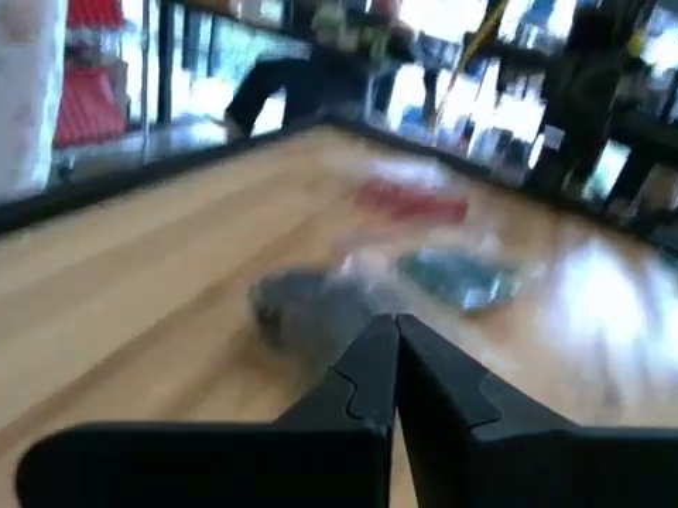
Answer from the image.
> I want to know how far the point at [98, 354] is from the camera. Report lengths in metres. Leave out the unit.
0.269
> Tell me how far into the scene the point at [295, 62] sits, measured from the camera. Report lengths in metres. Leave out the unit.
2.620
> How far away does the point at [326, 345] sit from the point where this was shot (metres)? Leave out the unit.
0.298
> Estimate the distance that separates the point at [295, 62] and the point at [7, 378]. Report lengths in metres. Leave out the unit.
2.645
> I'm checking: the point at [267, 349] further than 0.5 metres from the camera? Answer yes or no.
No.
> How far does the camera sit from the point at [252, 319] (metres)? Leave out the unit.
0.322
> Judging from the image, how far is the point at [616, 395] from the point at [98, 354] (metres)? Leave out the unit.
0.355
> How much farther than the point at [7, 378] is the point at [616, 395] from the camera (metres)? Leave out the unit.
0.087
